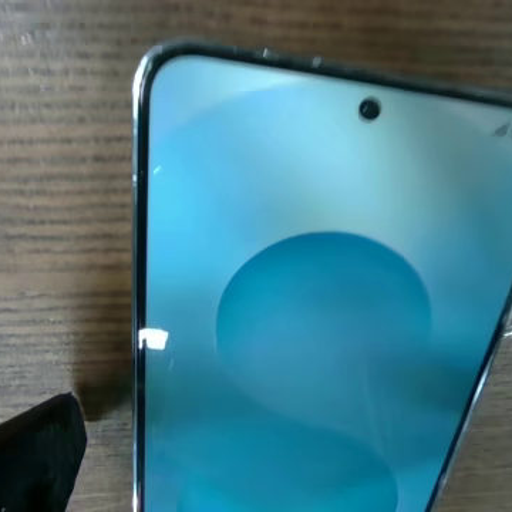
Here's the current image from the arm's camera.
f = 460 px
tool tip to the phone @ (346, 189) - 48 millimetres
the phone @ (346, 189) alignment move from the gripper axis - right: 7 millimetres, up: 47 millimetres
